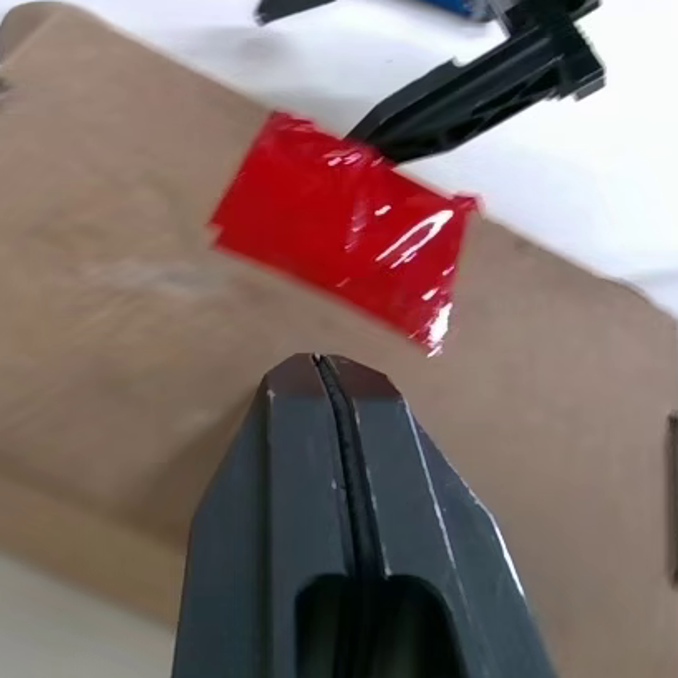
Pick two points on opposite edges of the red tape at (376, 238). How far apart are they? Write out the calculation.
True span ~ 4.9 cm
Endpoints: (239, 169), (454, 278)
Span in the image = sqrt((454 - 239)**2 + (278 - 169)**2) = 241 px
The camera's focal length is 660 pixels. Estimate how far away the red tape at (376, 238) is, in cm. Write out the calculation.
Distance = focal length * true span / span in the image = 660 * 4.9 / 241 = 13.4 cm
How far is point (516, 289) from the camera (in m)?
0.137
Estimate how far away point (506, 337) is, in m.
0.130
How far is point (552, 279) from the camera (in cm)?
14.1
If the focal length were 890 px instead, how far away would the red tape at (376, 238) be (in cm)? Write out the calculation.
Distance = focal length * true span / span in the image = 890 * 4.9 / 241 = 18.1 cm
